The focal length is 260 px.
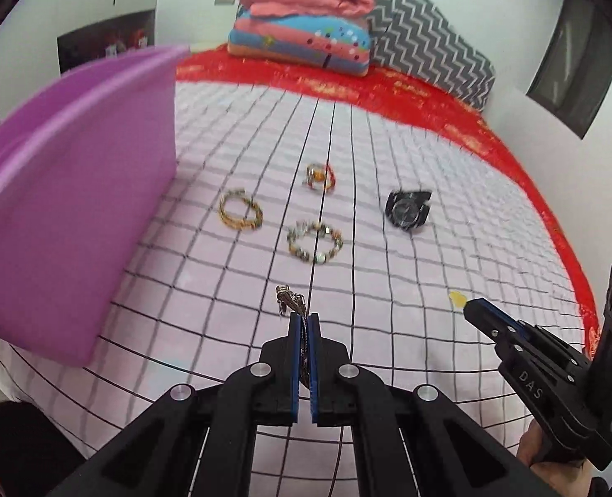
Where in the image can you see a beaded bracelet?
(315, 241)

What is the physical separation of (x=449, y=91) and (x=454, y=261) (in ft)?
5.48

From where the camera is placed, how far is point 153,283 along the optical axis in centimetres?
22.6

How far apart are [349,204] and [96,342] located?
0.36 metres

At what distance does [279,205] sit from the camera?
332 millimetres

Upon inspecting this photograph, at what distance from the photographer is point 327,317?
0.25 metres

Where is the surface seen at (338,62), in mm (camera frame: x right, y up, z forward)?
(140, 789, 864)

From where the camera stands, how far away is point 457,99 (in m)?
1.31

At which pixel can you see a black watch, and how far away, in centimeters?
[407, 209], 34.3 centimeters

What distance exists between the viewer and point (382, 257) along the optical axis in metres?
0.32

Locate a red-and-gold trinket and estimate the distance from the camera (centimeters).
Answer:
[318, 177], 37.7 centimeters

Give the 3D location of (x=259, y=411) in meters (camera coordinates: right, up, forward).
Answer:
(-0.014, -0.048, 0.063)

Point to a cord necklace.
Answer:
(288, 299)

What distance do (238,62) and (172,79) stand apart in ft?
2.80

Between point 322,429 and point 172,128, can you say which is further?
point 172,128

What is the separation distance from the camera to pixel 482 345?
0.848 ft

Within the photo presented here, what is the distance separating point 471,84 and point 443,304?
5.973 ft

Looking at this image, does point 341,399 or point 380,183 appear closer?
point 341,399

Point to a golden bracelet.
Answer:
[239,214]

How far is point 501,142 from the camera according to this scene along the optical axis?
3.373ft

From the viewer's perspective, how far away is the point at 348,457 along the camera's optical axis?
0.17 metres

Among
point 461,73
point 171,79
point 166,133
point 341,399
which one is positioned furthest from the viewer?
point 461,73
